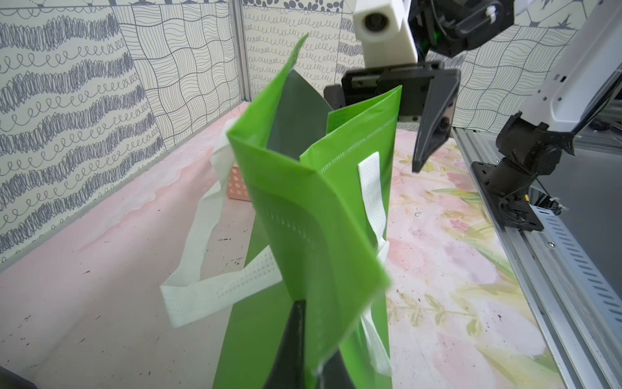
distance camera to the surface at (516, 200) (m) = 0.439
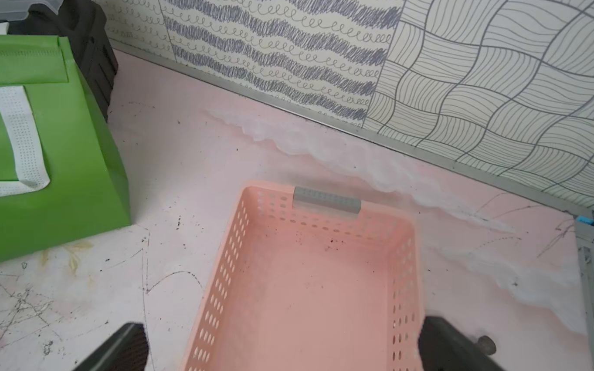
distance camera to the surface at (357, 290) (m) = 0.382
